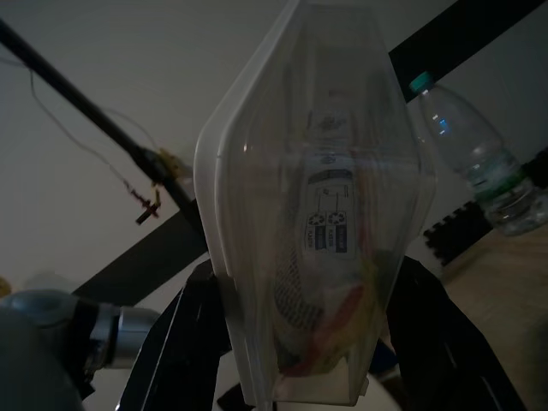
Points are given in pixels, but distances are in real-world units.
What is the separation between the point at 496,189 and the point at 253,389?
499 millimetres

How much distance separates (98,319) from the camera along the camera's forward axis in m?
0.330

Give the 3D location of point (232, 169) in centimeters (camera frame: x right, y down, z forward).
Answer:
(-0.9, -0.7, 7.6)

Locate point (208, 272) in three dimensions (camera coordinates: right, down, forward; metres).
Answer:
(-0.017, 0.019, 0.091)

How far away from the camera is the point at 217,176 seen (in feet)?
0.247

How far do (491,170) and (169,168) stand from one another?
72.6cm

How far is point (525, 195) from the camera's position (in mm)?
487

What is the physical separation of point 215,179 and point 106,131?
2.643 feet

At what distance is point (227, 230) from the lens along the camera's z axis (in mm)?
80

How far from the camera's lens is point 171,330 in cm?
7.2

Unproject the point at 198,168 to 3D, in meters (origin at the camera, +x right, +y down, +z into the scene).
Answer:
(-0.017, -0.007, 0.077)

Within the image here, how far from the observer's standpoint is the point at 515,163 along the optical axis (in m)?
0.483

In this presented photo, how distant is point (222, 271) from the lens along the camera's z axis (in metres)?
0.084

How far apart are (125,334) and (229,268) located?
0.986 feet

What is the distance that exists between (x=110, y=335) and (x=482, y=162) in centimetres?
50.4

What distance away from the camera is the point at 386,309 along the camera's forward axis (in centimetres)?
9.8

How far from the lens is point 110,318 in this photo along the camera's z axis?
336 mm

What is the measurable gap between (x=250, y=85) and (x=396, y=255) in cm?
6.4
